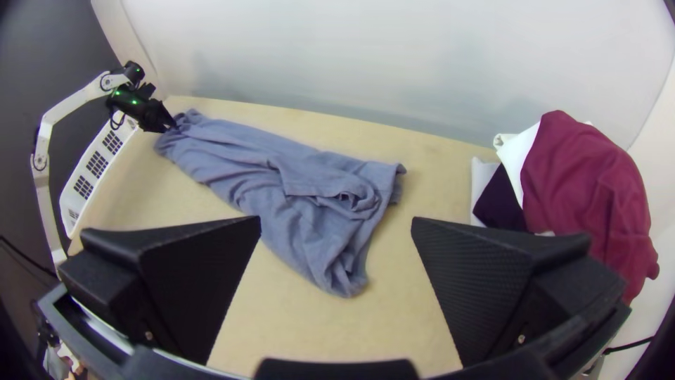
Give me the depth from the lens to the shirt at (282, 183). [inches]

15.2 inches

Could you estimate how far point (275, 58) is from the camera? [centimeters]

59.6 centimeters

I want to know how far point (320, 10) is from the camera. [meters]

0.442 meters

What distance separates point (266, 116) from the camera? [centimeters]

53.7 centimeters

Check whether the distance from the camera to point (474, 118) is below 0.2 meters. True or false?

false

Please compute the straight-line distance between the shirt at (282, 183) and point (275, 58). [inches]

15.1 inches

